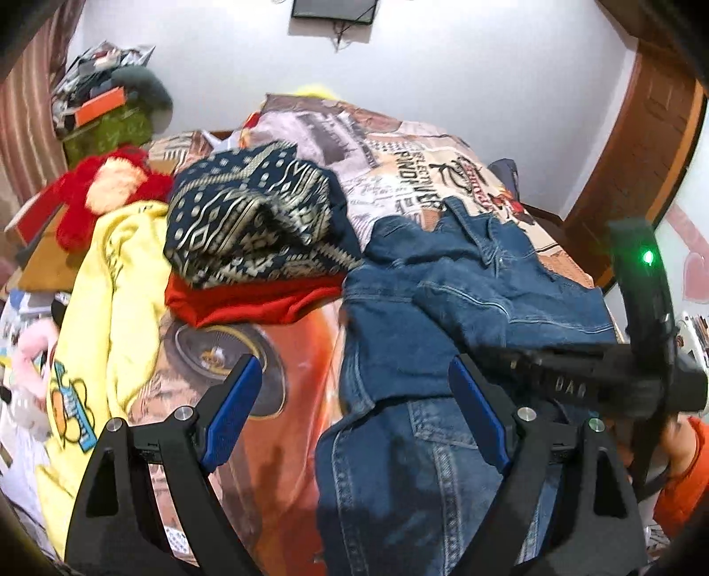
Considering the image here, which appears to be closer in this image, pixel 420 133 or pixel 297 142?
pixel 297 142

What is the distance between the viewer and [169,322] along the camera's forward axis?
0.242 meters

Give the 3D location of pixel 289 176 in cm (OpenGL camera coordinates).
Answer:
(-7.9, 13.1, -30.0)

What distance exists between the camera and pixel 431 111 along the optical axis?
4.185 feet

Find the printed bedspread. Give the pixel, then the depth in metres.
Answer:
(399, 151), 0.631 metres

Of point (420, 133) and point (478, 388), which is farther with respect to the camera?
point (420, 133)

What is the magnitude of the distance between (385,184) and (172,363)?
455mm

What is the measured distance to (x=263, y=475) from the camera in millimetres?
181

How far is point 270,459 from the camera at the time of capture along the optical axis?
0.629 feet

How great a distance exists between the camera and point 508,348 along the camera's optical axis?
177 mm

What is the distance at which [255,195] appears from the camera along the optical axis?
0.232 m

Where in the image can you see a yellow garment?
(111, 301)

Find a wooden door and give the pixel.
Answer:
(638, 146)

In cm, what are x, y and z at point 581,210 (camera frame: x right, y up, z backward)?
(184.1, 61.8, -158.1)

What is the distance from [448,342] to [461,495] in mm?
140

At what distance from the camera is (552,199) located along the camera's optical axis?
1.729 metres

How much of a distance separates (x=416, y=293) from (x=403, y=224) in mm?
104

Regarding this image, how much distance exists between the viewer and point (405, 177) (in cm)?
56.9

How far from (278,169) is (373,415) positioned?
0.287 meters

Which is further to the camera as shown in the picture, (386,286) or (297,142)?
(297,142)

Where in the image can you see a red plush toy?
(107, 186)
